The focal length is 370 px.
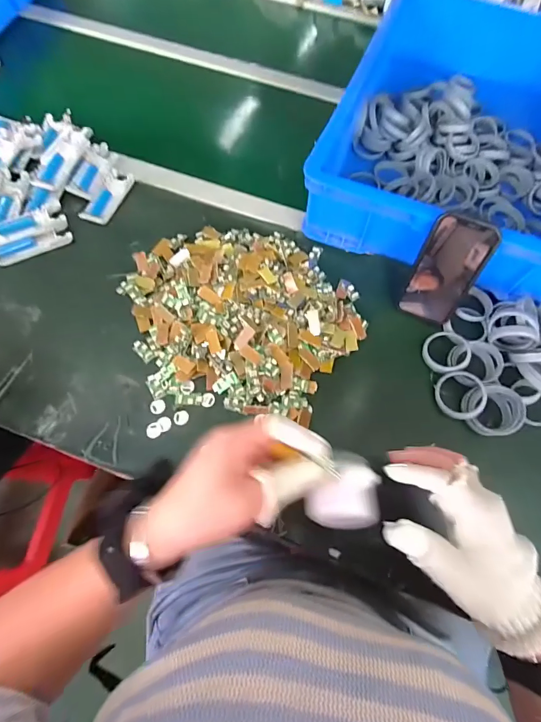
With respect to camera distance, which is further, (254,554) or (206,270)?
(254,554)

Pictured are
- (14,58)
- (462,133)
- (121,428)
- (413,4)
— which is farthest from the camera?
(14,58)

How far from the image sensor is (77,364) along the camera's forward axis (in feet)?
1.597

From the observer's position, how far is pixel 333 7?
86.8 centimetres

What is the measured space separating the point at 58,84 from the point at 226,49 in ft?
3.070

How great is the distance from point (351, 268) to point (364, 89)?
0.317 meters

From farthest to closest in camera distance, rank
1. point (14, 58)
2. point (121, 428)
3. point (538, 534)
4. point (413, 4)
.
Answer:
point (14, 58), point (413, 4), point (538, 534), point (121, 428)

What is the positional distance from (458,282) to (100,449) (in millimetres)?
479

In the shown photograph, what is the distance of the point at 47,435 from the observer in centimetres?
45.0

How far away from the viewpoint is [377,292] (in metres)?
0.518

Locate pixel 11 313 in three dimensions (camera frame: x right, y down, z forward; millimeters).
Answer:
(-347, -69, 512)

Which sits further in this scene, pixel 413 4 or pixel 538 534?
pixel 413 4

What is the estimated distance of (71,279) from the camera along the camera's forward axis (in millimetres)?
533

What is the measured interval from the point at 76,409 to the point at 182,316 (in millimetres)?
167

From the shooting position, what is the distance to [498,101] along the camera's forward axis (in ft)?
2.502

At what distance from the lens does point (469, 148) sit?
0.580 metres

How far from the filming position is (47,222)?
1.804 feet

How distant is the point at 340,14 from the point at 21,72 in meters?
0.782

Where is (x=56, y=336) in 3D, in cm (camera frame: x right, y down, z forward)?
(-27.9, -3.7, 49.7)

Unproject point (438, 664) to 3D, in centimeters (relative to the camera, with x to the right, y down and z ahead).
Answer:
(12.0, 21.3, 27.8)

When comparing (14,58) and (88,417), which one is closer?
(88,417)

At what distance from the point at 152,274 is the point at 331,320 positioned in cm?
25.9

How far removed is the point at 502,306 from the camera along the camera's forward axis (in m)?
0.494
